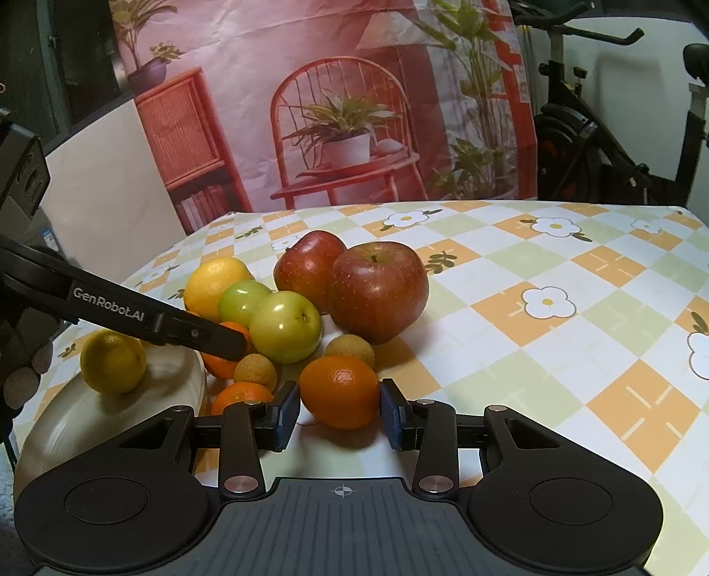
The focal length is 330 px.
- the cream plate at (x=66, y=425) ↔ the small lemon at (x=113, y=361) distance: 4in.
- sensor-to-surface at (x=417, y=407) distance: 4in.
- camera proximity the small lemon at (x=113, y=361) vs the surface at (x=284, y=237): The small lemon at (x=113, y=361).
- distance from the surface at (x=434, y=204) to the surface at (x=119, y=274): 50in.
- distance from camera to the cream plate at (x=66, y=425): 8in.
- the surface at (x=343, y=197) camera distance: 37in.
- the surface at (x=249, y=92) observed depth: 28in.
- the surface at (x=434, y=204) depth from viewpoint: 16in.
